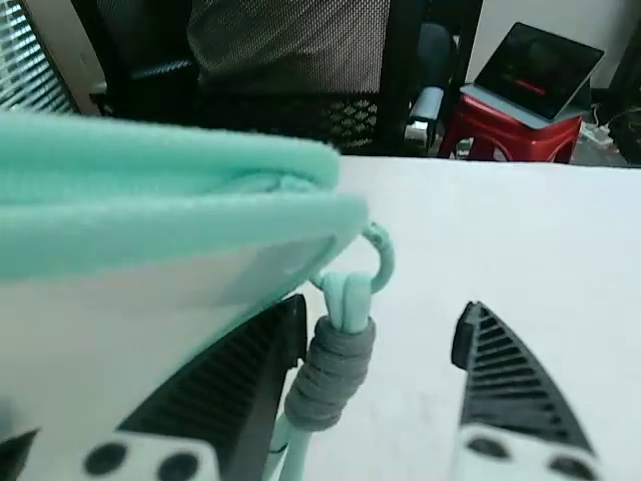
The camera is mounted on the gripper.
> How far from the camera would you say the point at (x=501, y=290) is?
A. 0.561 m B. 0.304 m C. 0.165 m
B
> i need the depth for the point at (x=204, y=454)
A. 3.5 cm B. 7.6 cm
B
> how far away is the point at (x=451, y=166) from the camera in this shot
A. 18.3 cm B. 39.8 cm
B
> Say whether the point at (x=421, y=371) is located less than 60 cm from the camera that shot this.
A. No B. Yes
B
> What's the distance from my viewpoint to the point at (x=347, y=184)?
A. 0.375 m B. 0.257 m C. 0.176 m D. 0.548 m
A
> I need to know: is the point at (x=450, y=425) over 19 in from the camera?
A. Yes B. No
B
